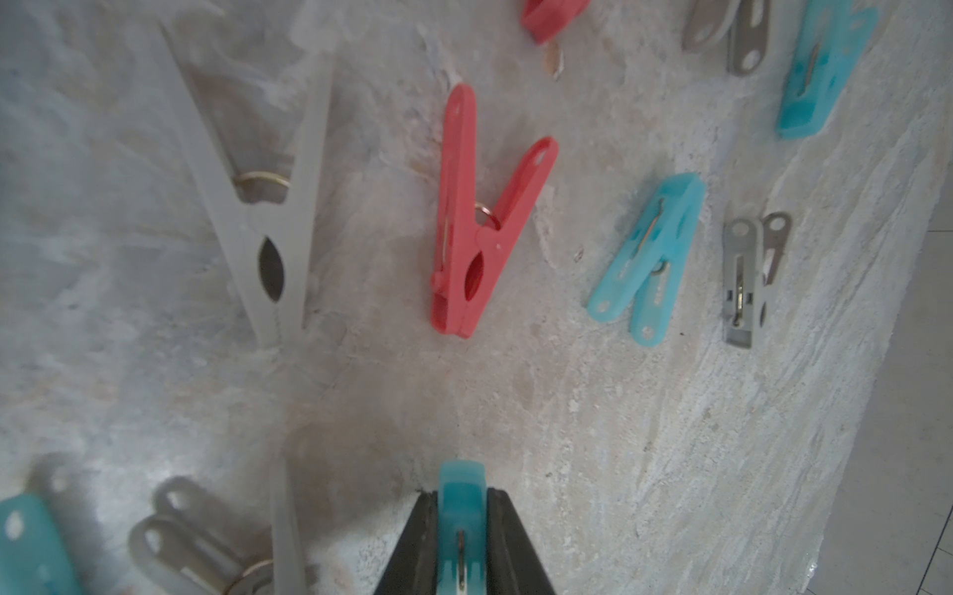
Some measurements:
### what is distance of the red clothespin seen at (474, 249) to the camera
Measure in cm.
about 8.3 cm

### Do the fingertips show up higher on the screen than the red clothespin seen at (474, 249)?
no

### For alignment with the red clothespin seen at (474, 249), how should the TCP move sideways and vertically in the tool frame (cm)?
0.2 cm right; 6.4 cm up

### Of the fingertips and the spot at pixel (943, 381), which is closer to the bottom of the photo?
the fingertips

